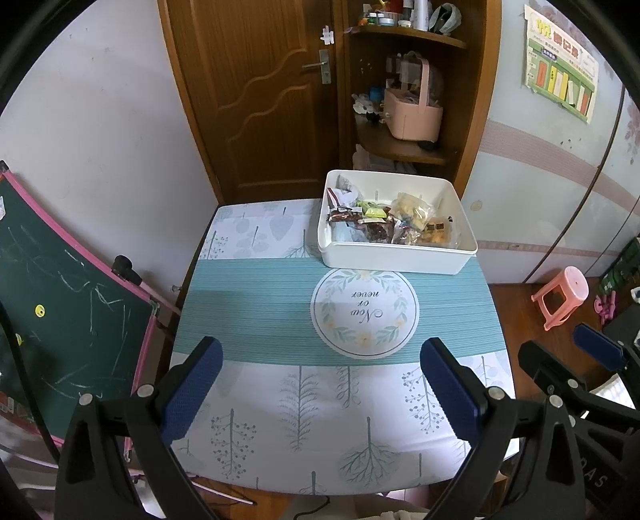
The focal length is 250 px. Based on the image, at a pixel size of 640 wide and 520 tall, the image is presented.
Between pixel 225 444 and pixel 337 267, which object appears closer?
pixel 225 444

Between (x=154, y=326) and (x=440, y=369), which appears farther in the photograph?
(x=154, y=326)

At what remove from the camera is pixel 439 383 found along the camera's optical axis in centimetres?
8.6

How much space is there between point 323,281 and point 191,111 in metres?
1.30

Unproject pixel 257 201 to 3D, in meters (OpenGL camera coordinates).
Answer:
(-0.422, 0.489, -1.618)

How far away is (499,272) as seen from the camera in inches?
42.19

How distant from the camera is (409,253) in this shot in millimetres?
426

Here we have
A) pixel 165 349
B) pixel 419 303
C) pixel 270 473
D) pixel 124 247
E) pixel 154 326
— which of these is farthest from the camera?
pixel 165 349

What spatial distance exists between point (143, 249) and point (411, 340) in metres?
1.10

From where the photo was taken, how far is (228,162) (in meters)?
1.36

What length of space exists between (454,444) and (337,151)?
140.8cm

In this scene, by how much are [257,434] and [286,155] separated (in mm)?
1377

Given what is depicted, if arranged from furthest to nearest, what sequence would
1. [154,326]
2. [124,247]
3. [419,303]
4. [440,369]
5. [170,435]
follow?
[124,247], [154,326], [419,303], [440,369], [170,435]

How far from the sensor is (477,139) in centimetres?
52.8

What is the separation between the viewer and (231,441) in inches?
12.45

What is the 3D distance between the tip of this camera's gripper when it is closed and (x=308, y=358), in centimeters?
29.2

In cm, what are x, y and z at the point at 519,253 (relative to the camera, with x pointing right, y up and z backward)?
(101.9, 9.1, -93.8)

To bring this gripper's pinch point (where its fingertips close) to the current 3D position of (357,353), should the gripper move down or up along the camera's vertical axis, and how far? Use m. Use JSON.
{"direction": "down", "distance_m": 0.103}

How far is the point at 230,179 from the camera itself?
1463 mm

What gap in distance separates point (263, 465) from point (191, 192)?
1.40 metres

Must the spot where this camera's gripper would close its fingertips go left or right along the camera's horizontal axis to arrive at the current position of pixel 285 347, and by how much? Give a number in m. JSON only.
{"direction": "left", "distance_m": 0.058}

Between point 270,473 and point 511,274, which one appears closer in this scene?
point 270,473

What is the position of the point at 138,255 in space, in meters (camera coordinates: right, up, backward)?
(-0.790, 0.072, -0.873)

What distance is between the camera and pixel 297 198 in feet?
5.21

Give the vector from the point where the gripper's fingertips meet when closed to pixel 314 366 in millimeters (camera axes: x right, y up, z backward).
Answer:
(-6, -123, -259)

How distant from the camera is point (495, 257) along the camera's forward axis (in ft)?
3.20

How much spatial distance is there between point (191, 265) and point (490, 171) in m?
1.52
